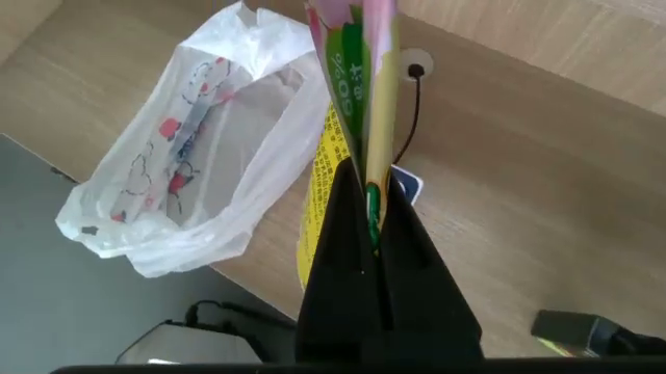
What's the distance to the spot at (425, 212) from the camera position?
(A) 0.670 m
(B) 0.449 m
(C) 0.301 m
B
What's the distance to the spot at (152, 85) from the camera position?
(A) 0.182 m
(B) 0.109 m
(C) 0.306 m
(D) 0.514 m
D
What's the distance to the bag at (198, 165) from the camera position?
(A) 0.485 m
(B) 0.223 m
A
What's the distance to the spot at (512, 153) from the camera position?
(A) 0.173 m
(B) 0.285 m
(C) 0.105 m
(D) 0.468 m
D
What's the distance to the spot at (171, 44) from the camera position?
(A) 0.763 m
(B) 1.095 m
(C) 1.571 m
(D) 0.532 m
D
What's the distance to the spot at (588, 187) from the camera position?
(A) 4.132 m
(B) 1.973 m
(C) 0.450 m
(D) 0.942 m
C
